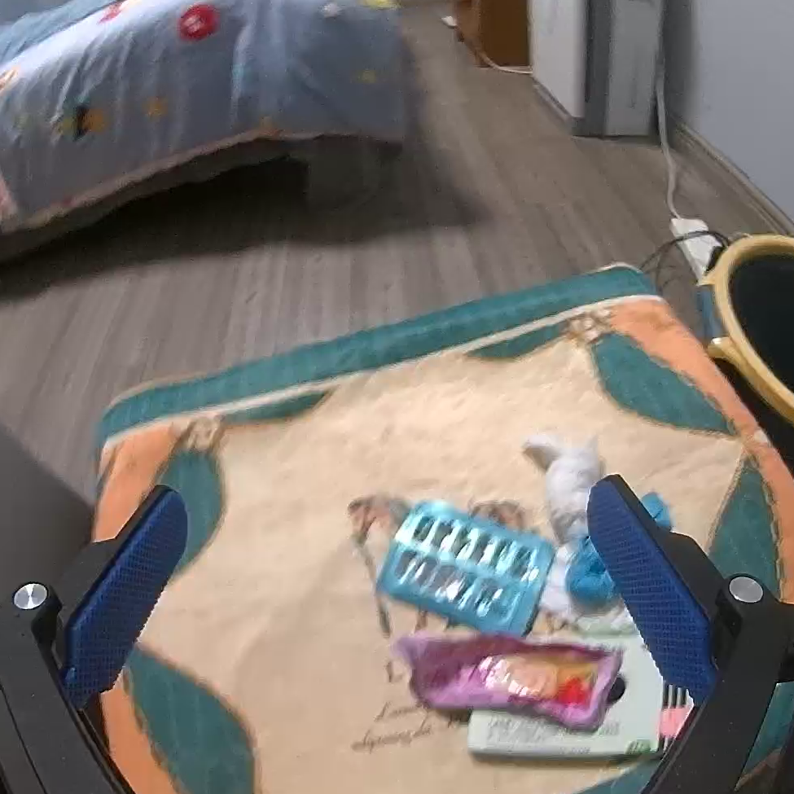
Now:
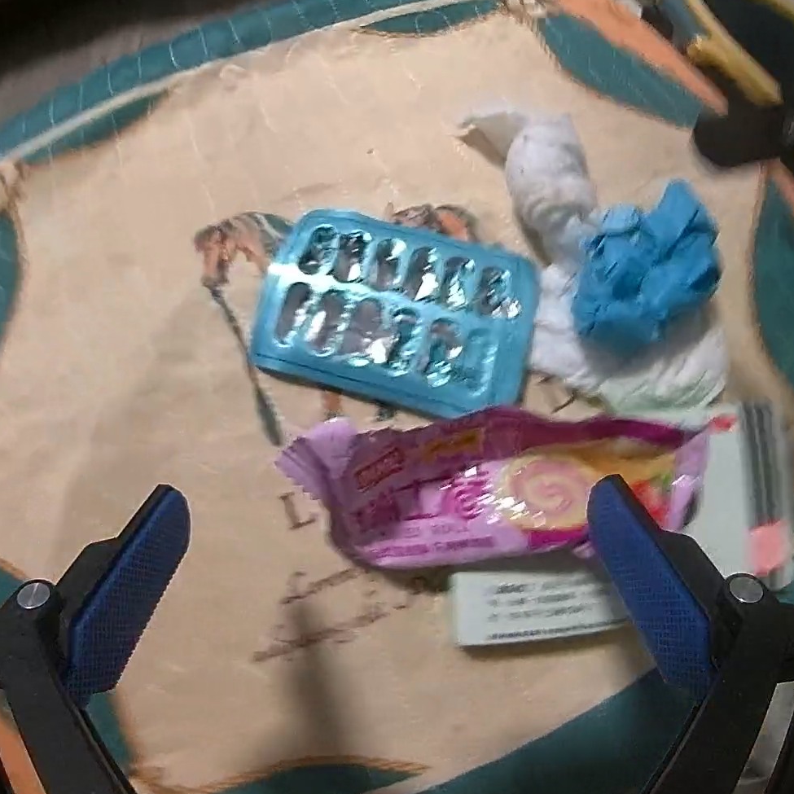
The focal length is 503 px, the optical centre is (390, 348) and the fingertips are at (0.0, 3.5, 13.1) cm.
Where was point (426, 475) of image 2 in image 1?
[465, 660]
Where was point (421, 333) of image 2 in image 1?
[477, 584]
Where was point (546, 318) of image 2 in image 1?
[553, 579]
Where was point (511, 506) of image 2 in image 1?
[506, 679]
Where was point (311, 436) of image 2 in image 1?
[408, 635]
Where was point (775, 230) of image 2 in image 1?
[741, 505]
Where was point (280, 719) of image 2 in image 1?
[357, 783]
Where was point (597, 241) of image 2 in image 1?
[585, 538]
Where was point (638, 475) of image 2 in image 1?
[577, 673]
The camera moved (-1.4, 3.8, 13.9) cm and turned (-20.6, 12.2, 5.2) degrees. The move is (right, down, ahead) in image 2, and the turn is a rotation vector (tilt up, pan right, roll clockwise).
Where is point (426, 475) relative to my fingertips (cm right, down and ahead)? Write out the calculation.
In image 1: (465, 660)
Lens distortion: too large to triangulate
Estimated depth ≈ 13.3 cm
Right of the camera = (x − centre x) × depth ÷ focal length = (426 − 390) × 13.3 ÷ 503 = 1.0 cm
Down from the camera = (y − centre y) × depth ÷ focal length = (475 − 348) × 13.3 ÷ 503 = 3.4 cm
From the fingertips = (right, down, depth) − fingertips = (1.0, 3.4, 13.3) − (0.0, 3.5, 13.1) = (1.0, -0.1, 0.2) cm
Between the fingers? yes
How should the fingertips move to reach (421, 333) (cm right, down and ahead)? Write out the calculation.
In image 1: (477, 584)
Lens distortion: too large to triangulate
Estimated depth ≈ 17.4 cm
Right of the camera = (x − centre x) × depth ÷ focal length = (421 − 390) × 17.4 ÷ 503 = 1.1 cm
Down from the camera = (y − centre y) × depth ÷ focal length = (333 − 348) × 17.4 ÷ 503 = -0.5 cm
From the fingertips = (right, down, depth) − fingertips = (1.1, -0.5, 17.4) − (0.0, 3.5, 13.1) = (1.1, -4.0, 4.3) cm
Between the fingers? no
